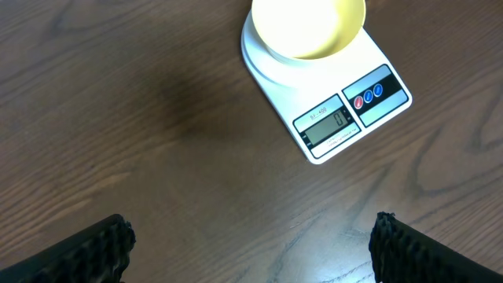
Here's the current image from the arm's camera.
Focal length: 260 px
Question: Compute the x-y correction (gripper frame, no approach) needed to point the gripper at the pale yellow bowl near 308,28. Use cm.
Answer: Shift 6.6 cm right and 5.9 cm up.

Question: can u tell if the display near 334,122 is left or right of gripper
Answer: Right, as far as I can tell.

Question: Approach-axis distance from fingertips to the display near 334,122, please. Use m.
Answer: The display near 334,122: 0.218 m.

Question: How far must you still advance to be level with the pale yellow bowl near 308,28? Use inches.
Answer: 10.4 in along the approach axis.

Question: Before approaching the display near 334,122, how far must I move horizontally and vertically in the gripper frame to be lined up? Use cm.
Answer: Move the gripper 9.8 cm right and 4.3 cm down.

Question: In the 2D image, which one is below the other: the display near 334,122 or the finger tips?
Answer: The finger tips appear below the display near 334,122 in the 2D image.

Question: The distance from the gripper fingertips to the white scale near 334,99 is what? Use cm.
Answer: 25.4 cm from the fingertips.

